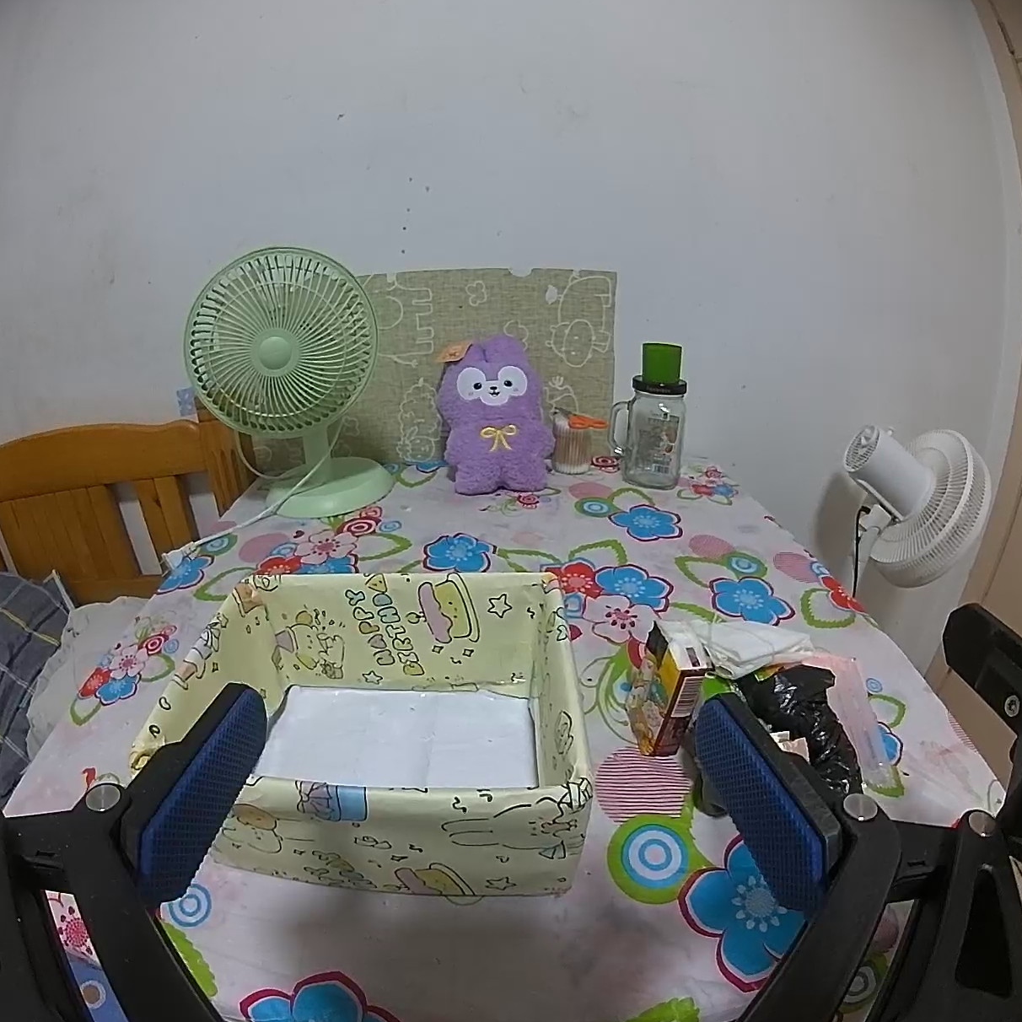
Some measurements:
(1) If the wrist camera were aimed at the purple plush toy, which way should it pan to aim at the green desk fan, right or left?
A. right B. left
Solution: B. left
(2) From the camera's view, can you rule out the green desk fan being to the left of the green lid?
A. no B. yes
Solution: A. no
